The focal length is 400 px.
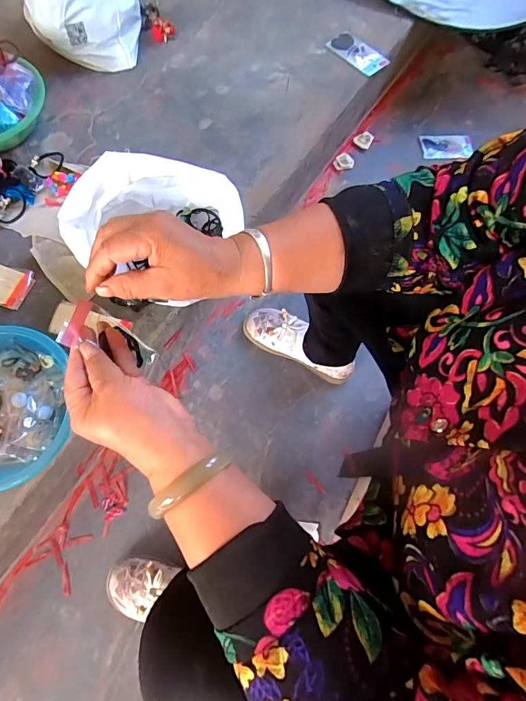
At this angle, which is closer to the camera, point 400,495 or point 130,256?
point 130,256

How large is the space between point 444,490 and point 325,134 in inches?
30.41

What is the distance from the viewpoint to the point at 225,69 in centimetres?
84.7

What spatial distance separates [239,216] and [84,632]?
2.444 feet

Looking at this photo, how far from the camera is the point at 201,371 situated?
2.712ft

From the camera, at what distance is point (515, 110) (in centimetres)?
119.7

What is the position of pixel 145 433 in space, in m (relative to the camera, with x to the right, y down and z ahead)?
(-0.086, 0.056, 0.274)

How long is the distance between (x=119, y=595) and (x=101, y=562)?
0.244 ft

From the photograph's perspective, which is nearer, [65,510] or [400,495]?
[400,495]

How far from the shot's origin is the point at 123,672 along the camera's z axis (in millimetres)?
672

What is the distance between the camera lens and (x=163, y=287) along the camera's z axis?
0.292 m

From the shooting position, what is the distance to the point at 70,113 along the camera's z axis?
0.759 meters

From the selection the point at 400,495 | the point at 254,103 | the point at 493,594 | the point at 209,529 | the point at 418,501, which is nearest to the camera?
the point at 493,594

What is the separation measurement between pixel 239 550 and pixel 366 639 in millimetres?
88

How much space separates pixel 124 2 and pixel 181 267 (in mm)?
857

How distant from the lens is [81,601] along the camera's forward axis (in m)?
0.691

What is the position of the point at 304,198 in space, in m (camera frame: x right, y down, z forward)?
(0.090, -0.395, 1.008)

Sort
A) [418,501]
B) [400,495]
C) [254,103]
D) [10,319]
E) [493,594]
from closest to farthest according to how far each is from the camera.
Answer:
[493,594] < [418,501] < [400,495] < [10,319] < [254,103]

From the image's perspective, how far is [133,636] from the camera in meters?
0.683

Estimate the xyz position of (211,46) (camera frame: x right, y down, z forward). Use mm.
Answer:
(-130, -713, 865)

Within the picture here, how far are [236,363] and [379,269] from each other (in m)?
0.515

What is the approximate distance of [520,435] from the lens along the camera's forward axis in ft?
0.772

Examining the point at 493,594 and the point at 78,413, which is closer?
the point at 493,594
